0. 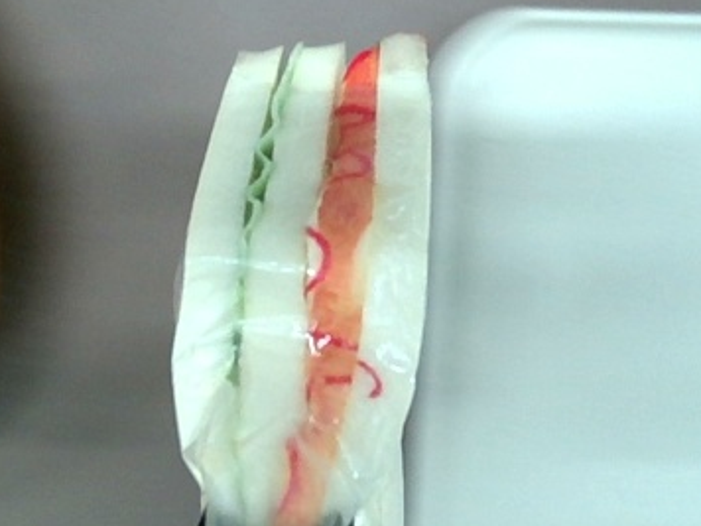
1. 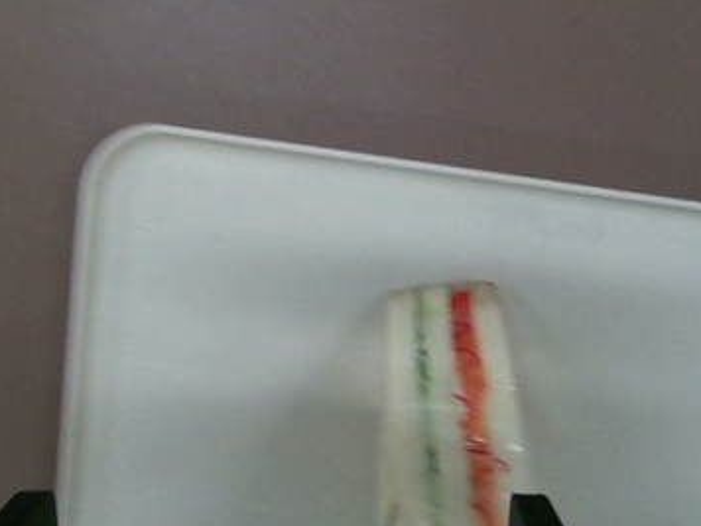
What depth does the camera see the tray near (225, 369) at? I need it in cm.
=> Approximately 35.8cm
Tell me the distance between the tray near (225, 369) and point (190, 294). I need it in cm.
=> Approximately 3.9cm
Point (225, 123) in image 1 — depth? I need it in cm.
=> Approximately 34.0cm
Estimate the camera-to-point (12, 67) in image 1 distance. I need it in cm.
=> Approximately 33.8cm
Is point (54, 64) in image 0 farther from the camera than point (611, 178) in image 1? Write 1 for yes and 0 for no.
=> 0
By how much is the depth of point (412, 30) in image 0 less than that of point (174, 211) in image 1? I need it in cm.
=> 6.5cm
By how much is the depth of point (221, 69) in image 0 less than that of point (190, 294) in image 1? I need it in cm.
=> 6.6cm
